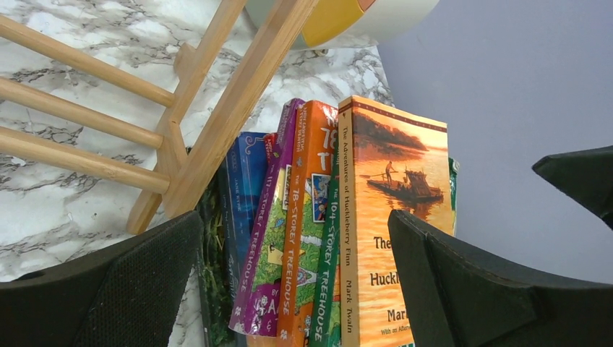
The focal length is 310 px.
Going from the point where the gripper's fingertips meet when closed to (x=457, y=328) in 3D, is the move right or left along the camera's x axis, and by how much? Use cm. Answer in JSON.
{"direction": "right", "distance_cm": 4.7}

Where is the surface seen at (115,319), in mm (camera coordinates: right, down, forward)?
(-51, 38, 82)

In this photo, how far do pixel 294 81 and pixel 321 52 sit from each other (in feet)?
0.302

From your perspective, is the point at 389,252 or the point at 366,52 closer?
the point at 389,252

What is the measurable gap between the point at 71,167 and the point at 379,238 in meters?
0.208

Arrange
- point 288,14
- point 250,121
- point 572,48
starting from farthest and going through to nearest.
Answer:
point 572,48
point 250,121
point 288,14

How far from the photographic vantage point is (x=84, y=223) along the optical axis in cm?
27.2

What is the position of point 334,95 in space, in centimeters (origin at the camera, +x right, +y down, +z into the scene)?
(4.4, -14.6, 55.5)

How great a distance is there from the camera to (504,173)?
644 millimetres

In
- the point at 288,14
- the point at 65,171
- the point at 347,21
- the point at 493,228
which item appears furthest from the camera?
the point at 493,228

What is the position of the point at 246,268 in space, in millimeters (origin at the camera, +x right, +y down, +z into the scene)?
(-49, 70, 242)

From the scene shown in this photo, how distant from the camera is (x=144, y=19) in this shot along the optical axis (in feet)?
1.114

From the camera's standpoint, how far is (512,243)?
0.672m

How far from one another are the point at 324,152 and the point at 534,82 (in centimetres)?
53.1

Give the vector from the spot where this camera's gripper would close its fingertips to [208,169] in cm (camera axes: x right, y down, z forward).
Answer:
(-5.9, -2.4, 5.9)

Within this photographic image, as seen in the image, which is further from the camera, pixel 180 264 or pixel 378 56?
pixel 378 56

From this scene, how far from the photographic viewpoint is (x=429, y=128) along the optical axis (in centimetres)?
27.1

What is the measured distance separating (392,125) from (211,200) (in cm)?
19.6

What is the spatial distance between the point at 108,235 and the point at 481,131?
2.198ft

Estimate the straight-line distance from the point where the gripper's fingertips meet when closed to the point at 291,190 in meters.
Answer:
0.107

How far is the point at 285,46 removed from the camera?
0.183 meters

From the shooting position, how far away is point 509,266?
0.080 metres

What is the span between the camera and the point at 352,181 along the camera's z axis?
0.716 feet

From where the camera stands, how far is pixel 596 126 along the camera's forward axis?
53.4cm

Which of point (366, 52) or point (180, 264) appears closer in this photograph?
point (180, 264)

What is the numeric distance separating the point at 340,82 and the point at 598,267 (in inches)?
23.58

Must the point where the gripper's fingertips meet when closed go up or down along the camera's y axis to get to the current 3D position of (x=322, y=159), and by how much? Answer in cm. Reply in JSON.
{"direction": "up", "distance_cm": 3.3}
